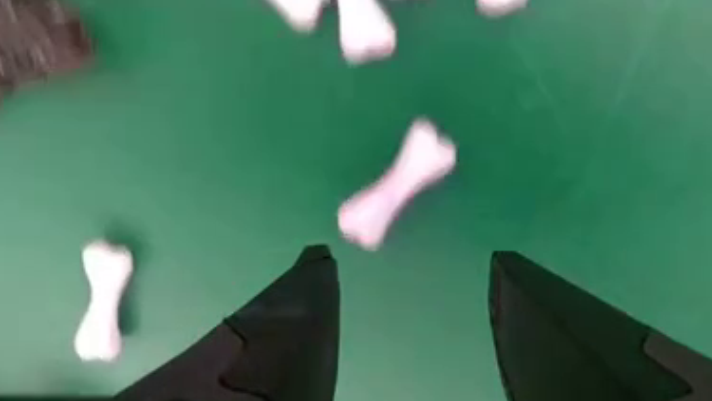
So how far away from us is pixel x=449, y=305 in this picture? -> 13.1cm
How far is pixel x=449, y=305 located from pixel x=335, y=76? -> 5.4cm
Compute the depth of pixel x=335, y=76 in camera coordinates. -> 11.3cm
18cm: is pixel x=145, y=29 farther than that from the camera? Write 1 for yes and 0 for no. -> 0
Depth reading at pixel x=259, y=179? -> 12.1cm
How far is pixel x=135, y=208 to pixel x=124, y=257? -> 1.1cm
